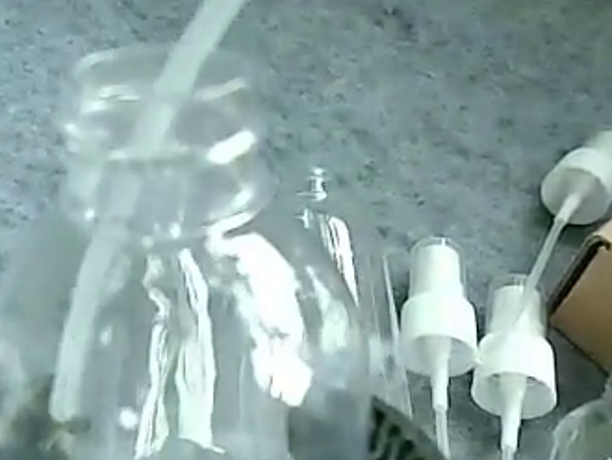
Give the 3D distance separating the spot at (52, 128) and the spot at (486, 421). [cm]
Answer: 18.0 cm
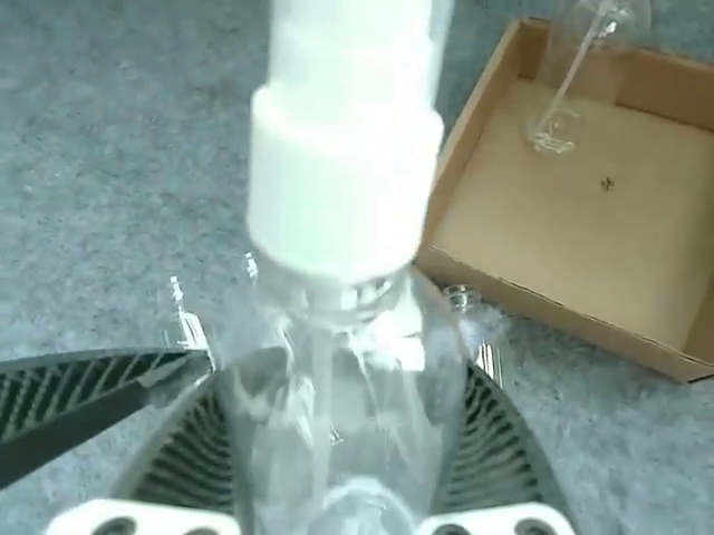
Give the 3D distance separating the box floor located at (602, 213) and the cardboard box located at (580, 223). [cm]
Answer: 1.4 cm
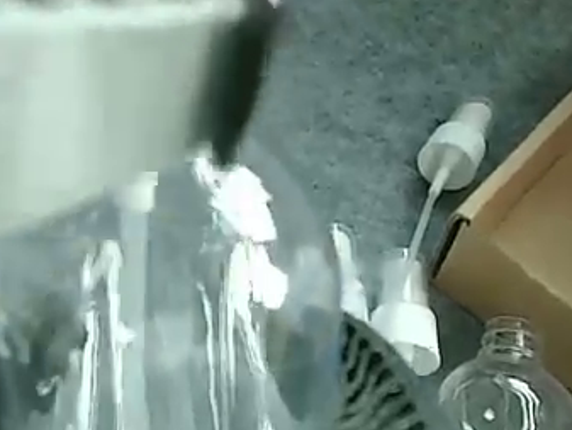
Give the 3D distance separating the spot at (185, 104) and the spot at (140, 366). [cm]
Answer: 3.8 cm
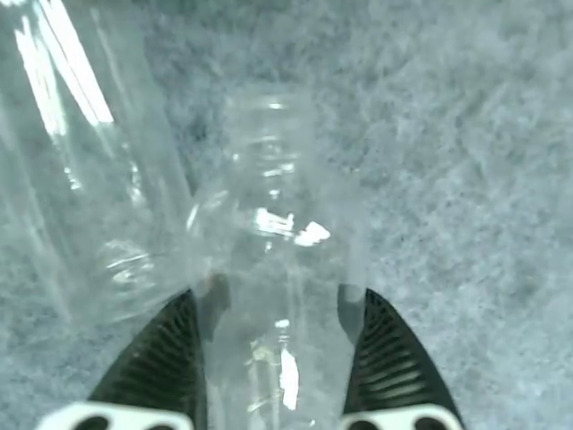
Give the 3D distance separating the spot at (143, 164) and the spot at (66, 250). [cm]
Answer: 3.9 cm
